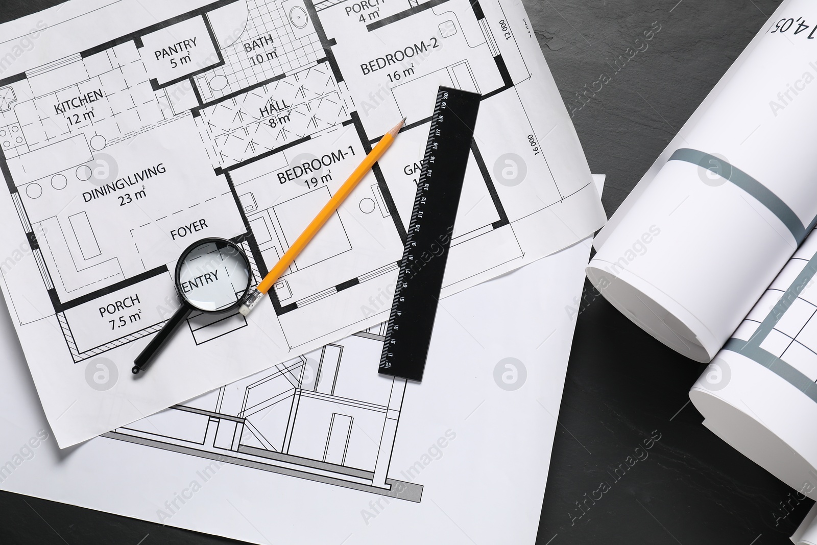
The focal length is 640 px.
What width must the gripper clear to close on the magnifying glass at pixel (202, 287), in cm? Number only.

5.2

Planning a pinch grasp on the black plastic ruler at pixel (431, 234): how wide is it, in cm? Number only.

3.1

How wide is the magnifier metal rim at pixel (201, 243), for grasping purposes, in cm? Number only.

5.5

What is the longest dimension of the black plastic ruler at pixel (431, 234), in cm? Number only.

21.3

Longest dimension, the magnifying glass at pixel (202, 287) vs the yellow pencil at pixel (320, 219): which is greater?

yellow pencil

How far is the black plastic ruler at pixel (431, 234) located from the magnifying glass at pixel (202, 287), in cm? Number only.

16.8

